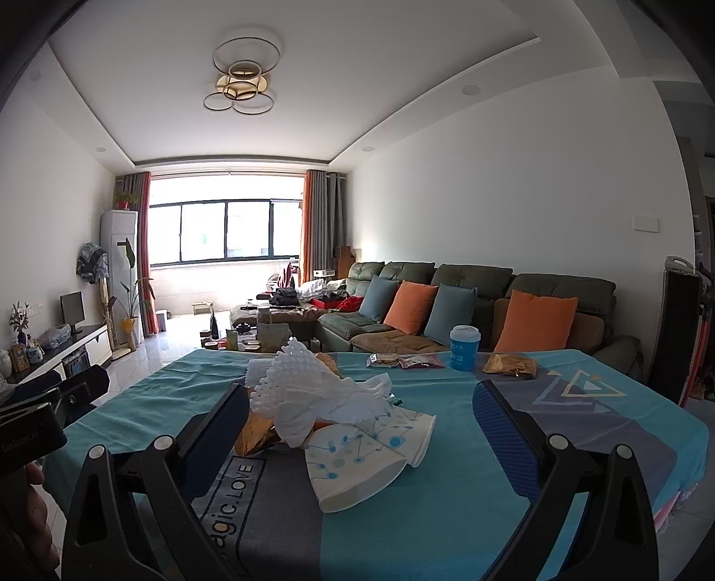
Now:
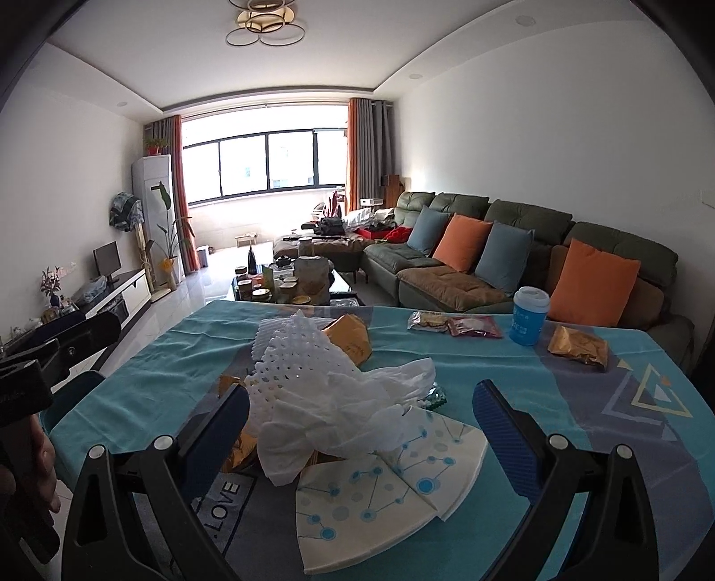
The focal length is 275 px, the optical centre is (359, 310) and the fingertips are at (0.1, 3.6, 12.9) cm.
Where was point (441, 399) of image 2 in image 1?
[398, 400]
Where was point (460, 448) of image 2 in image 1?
[415, 422]
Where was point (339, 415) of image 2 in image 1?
[331, 393]
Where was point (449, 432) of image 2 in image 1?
[406, 416]
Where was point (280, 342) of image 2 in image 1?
[282, 358]
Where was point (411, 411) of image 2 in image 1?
[377, 398]
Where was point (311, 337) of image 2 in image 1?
[304, 355]
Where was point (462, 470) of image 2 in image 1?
[419, 431]
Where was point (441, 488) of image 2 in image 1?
[406, 443]
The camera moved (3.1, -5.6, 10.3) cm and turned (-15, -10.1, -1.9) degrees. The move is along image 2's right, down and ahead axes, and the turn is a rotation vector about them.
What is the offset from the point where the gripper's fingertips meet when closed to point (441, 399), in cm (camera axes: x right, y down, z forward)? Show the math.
Match in image 1: (398, 400)
Lens distortion: small
Corrected for the turn = (398, 400) rotated by (15, 10.1, 1.9) degrees = (444, 329)
Shift in y = 329 - 399 = -70 px
Pixels from centre = 329 - 310 = 19 px
Depth = (focal length * move down - pixels from centre * move ahead) / shift = (275 * (-5.6) - 19 * 10.3) / (-70) = (-1540 - 195.7) / (-70) = -1735.7 / (-70) = 24.8 cm
Right of the camera ~ 7.9 cm
Down from the camera ~ 8.6 cm
From the fingertips = (right, down, depth) - fingertips = (7.9, 8.6, 24.8) - (0.1, 3.6, 12.9) = (7.8, 5.0, 11.9) cm
Between the fingers? no
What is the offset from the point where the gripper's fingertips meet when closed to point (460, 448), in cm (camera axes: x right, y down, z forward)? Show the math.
Match in image 1: (415, 422)
Lens distortion: too large to triangulate
Depth by eye ~ 18.1 cm
Right of the camera ~ 7.7 cm
Down from the camera ~ 10.5 cm
From the fingertips = (right, down, depth) - fingertips = (7.7, 10.5, 18.1) - (0.1, 3.6, 12.9) = (7.6, 6.9, 5.2) cm
Between the fingers? no
